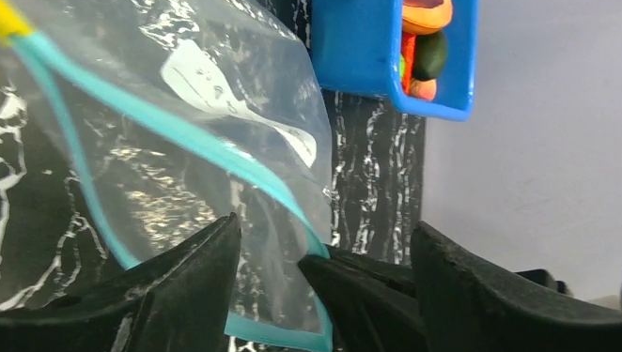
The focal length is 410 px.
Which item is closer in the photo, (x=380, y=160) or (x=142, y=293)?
(x=142, y=293)

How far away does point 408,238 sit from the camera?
78.7cm

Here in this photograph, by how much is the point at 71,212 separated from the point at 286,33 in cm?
28.1

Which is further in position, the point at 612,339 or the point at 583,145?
the point at 583,145

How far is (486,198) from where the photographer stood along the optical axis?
80.1 centimetres

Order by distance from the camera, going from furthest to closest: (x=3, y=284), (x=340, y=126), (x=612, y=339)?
(x=340, y=126)
(x=3, y=284)
(x=612, y=339)

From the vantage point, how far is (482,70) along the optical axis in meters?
0.794

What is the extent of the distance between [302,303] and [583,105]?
713mm

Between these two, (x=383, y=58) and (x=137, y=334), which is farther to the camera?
(x=383, y=58)

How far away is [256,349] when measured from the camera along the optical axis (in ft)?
1.486

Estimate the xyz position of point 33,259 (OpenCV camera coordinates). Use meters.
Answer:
(-0.177, 0.054, 0.266)

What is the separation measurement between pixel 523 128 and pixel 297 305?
2.274 ft

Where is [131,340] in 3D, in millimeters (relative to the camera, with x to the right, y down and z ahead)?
(-31, 28, 71)

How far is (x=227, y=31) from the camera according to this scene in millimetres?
370

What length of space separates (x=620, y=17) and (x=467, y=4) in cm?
29.5

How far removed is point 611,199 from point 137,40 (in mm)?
771

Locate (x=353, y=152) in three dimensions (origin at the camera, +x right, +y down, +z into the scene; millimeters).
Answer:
(63, -34, 591)

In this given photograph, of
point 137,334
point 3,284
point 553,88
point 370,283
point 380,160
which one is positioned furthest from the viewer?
point 553,88

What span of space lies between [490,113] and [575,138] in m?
0.156

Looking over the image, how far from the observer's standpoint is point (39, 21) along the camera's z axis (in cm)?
25.2

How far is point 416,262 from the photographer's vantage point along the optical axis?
129 mm

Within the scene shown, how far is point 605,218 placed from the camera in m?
0.690

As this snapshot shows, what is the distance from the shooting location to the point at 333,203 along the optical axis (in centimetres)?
55.6
